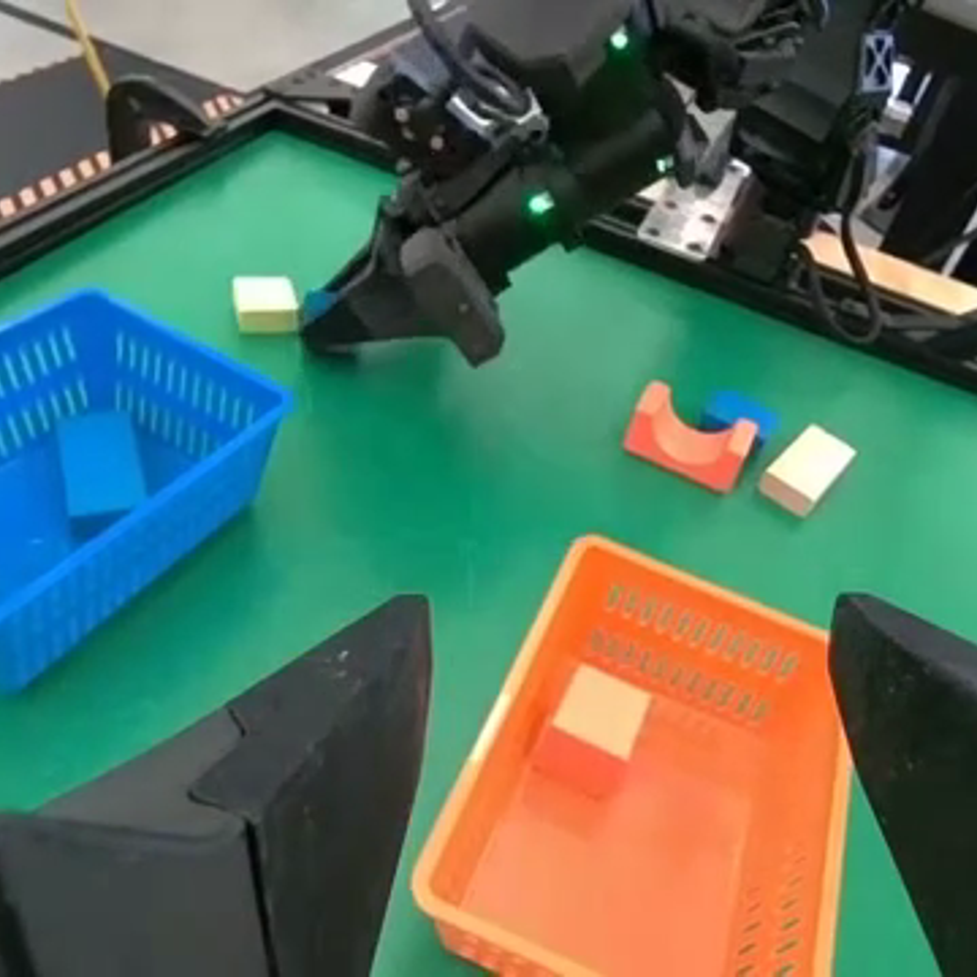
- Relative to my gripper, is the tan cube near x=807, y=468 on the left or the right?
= right
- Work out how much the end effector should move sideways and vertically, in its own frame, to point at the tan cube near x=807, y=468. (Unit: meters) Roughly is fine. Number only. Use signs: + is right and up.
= (0.12, -0.09)
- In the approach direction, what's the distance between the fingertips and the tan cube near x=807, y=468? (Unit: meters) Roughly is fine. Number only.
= 0.35
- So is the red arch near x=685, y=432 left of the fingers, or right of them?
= right
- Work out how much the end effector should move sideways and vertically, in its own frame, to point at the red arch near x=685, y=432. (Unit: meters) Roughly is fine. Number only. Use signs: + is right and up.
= (0.06, -0.07)
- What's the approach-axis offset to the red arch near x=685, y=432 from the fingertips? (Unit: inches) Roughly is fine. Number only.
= 14
